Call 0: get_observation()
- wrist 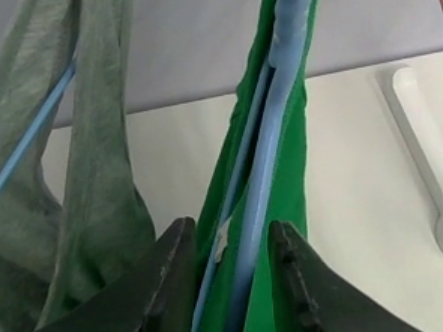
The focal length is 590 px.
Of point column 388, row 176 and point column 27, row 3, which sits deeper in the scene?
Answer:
point column 388, row 176
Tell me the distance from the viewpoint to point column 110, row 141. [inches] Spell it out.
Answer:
eleven inches
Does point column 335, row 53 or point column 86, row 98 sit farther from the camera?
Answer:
point column 335, row 53
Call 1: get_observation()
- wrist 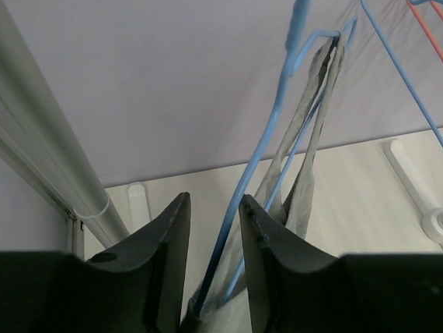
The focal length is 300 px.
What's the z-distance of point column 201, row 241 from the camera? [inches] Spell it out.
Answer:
twenty inches
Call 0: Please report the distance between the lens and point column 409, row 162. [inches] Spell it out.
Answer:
twenty-three inches
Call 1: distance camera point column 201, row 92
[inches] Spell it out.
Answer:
sixteen inches
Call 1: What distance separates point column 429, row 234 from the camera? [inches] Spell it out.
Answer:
twenty-one inches
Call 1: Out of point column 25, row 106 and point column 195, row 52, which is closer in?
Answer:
point column 25, row 106
